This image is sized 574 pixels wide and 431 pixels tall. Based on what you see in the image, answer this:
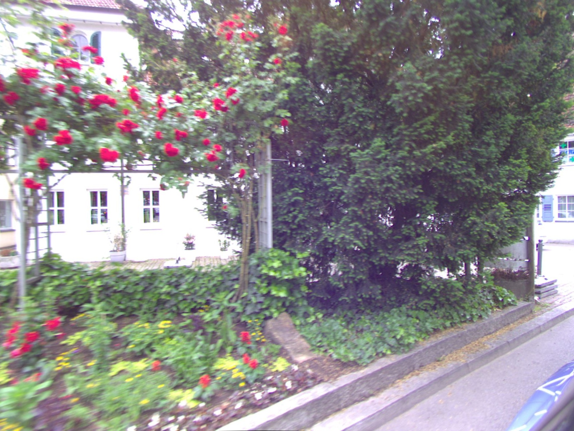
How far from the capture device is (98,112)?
10.2ft

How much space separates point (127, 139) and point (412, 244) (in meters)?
2.94

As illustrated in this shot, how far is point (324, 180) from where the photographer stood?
370cm

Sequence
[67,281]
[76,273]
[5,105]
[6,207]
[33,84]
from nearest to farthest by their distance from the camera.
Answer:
[33,84], [6,207], [5,105], [67,281], [76,273]

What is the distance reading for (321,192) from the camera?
158 inches

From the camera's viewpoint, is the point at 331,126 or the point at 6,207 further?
the point at 331,126

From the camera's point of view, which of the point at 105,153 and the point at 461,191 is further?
the point at 461,191

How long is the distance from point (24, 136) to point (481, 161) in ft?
15.0

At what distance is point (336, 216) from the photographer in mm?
4061

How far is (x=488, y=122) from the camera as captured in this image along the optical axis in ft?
12.2

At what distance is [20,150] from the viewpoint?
3.02m

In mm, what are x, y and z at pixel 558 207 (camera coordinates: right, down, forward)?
(13915, -425, 19246)

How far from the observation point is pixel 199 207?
544 centimetres

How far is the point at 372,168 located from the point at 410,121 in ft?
1.72

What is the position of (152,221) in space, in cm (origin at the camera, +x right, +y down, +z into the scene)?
(-462, 20, 1196)

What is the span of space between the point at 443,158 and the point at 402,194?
554 mm

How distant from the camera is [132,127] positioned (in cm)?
304

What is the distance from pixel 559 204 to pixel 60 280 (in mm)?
22385

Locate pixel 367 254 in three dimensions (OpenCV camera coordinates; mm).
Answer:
(961, 450, 4346)

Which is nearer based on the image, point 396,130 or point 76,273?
point 396,130

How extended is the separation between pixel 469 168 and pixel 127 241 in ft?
35.6

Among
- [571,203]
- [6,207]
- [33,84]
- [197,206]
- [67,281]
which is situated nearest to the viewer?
[33,84]

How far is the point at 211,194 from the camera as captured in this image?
541 centimetres
